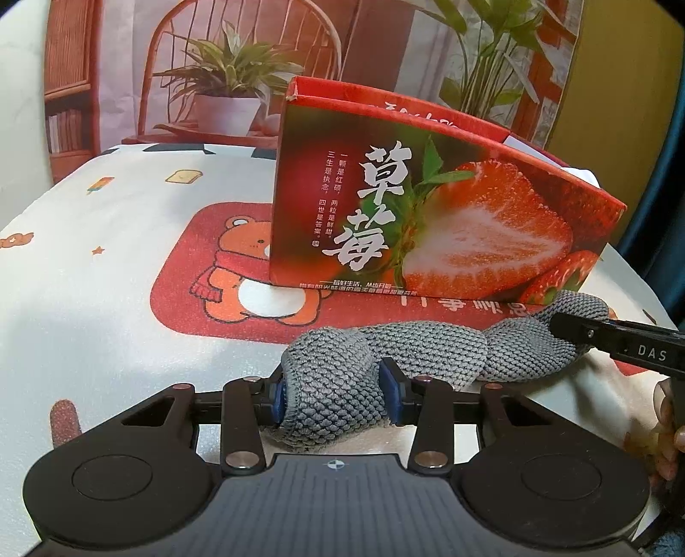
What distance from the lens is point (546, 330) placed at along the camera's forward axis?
0.201 metres

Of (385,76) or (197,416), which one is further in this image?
(385,76)

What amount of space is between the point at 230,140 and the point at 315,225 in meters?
0.524

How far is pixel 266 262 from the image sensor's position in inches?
9.63

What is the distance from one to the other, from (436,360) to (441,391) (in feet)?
0.193

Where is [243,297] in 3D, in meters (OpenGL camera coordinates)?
(-0.063, -0.006, -0.211)

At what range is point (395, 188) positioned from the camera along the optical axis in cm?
18.1

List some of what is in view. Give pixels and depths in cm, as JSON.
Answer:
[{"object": "grey cloth", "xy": [410, 347], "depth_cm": 15.1}, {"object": "strawberry box", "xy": [428, 223], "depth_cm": 19.9}]

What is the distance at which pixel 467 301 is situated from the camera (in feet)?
0.827

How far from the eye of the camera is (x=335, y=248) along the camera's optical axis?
206 millimetres

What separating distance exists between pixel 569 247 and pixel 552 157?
150 mm

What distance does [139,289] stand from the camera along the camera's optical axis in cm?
19.5

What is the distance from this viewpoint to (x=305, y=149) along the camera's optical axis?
161mm

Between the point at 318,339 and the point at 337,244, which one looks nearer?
the point at 318,339

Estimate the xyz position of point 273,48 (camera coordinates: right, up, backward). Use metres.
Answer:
(-0.122, 0.455, -0.474)

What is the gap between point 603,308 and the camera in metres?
0.190

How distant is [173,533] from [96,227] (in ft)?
0.992

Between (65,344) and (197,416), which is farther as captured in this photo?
(65,344)
